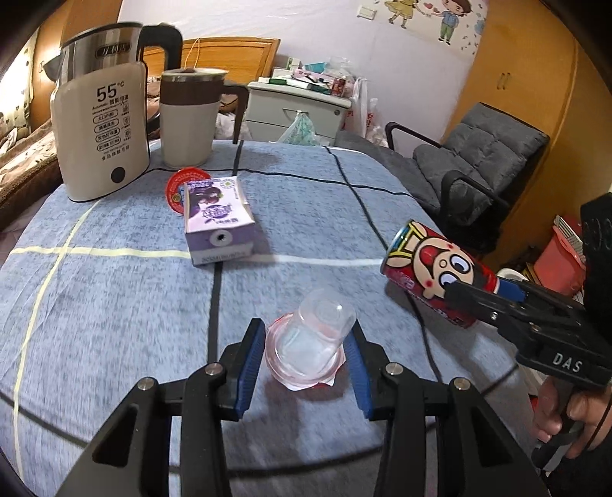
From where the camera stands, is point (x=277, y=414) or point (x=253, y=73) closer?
point (x=277, y=414)
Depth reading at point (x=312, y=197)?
27.5 cm
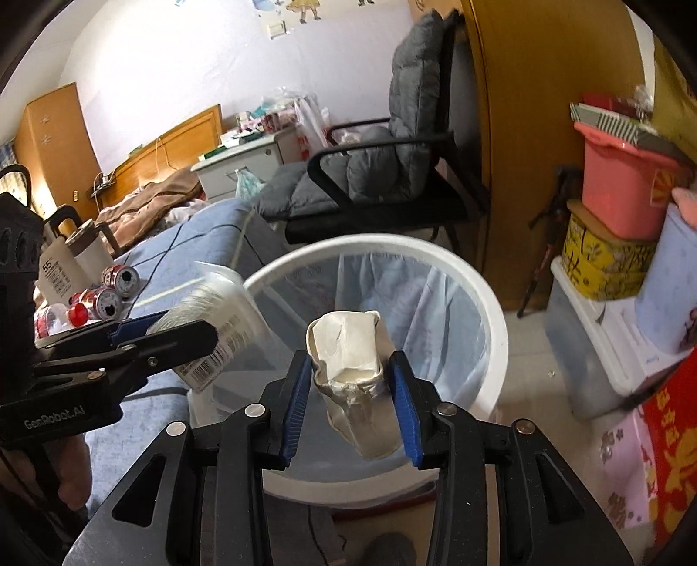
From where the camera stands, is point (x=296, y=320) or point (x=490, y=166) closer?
point (x=296, y=320)
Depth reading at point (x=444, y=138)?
42.4 cm
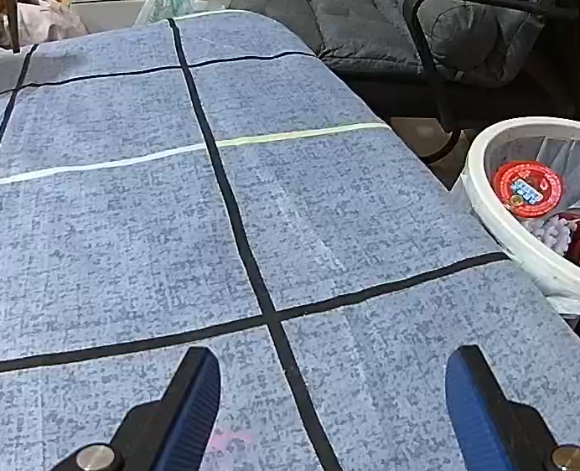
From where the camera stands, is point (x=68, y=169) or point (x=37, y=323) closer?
point (x=37, y=323)
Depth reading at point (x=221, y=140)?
35.2 cm
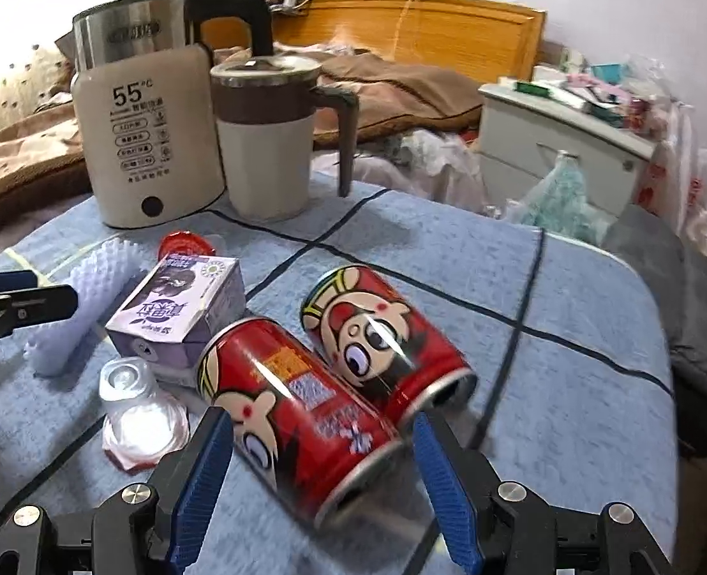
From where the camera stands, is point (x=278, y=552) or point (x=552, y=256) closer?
point (x=278, y=552)
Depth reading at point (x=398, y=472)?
16.0 cm
